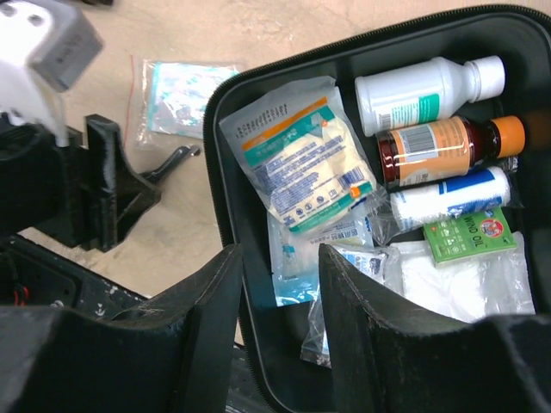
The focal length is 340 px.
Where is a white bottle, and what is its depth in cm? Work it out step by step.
Location: (425, 92)
Opposite edges: (359, 106), (504, 73)
Size in the image = sqrt((504 - 359)**2 + (106 - 73)**2) = 149 px
True size ~ 10.1 cm
Depth = focal length * true size / size in the image = 340 * 10.1 / 149 = 23.0 cm
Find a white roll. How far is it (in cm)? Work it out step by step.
Location: (483, 189)
Opposite edges: (392, 213), (509, 183)
Size in the image = sqrt((509 - 392)**2 + (213 - 183)**2) = 121 px
True size ~ 8.4 cm
Depth = focal length * true size / size in the image = 340 * 8.4 / 121 = 23.6 cm
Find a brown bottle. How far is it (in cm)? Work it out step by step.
Location: (435, 151)
Opposite edges: (381, 160), (524, 132)
Size in the image = sqrt((524 - 381)**2 + (160 - 132)**2) = 146 px
True size ~ 9.9 cm
Depth = focal length * true size / size in the image = 340 * 9.9 / 146 = 23.1 cm
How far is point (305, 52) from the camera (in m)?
0.22
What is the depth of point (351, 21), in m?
0.29
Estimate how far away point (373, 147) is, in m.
0.28
